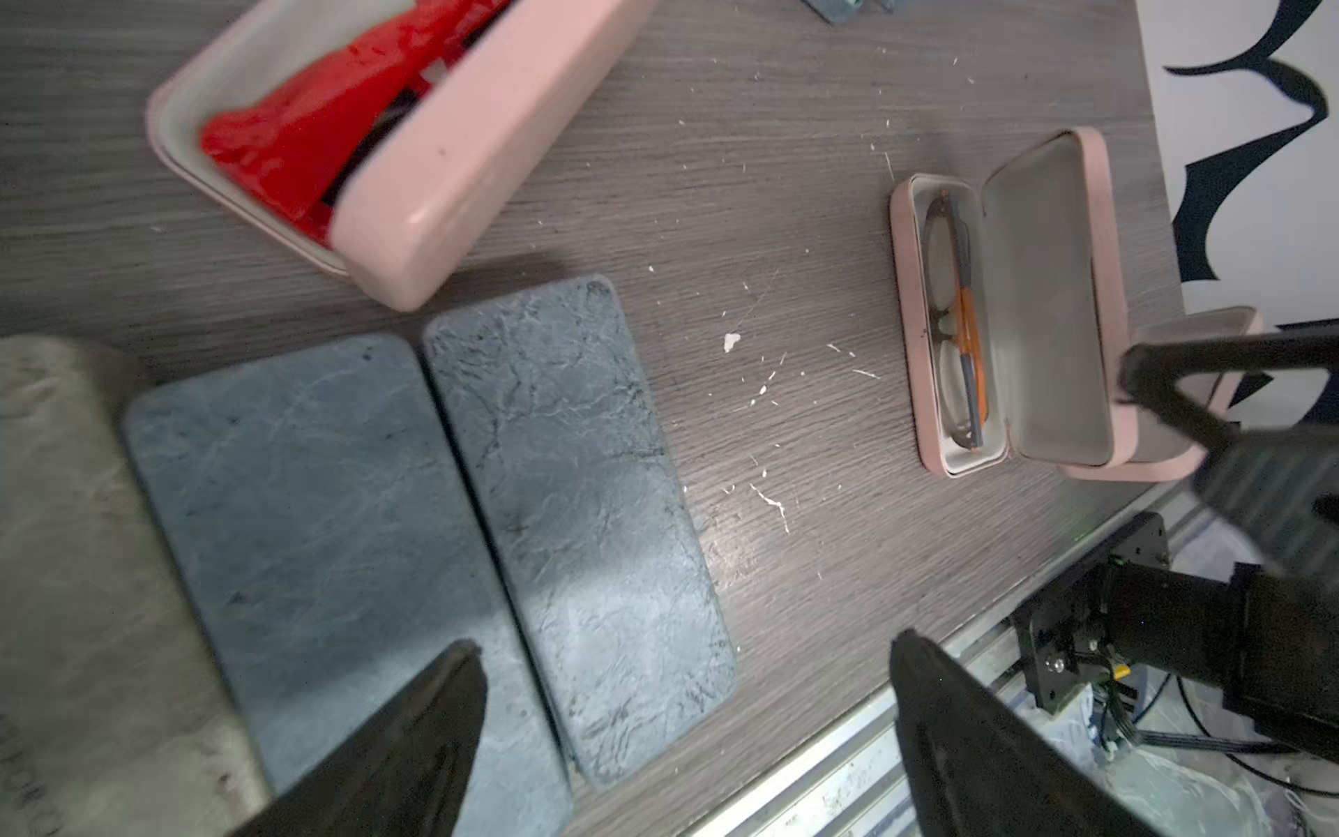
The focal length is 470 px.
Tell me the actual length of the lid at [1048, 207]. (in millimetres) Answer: 163
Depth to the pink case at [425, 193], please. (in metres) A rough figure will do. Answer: 0.10
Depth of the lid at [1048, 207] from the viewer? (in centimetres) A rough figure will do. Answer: 25
